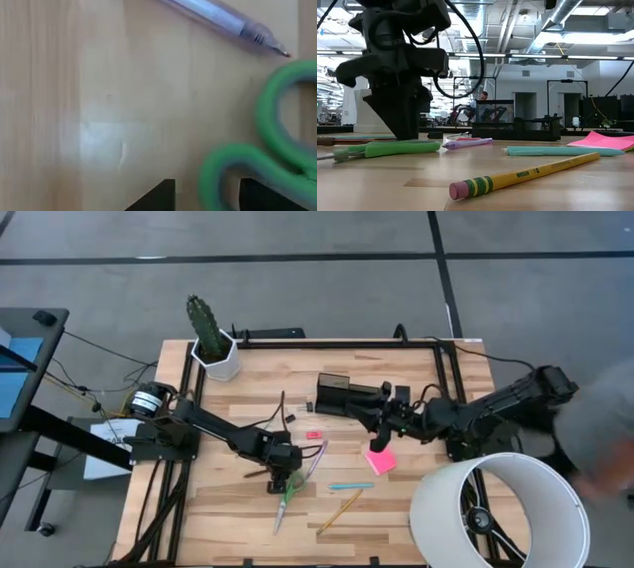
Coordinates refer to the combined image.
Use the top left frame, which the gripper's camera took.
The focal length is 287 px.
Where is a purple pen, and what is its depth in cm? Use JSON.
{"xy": [199, 7], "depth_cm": 10.7}
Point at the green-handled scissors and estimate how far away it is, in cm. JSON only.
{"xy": [314, 158], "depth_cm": 10.7}
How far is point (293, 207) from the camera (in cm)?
7.9
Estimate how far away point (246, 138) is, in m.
0.11
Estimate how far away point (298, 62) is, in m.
0.11
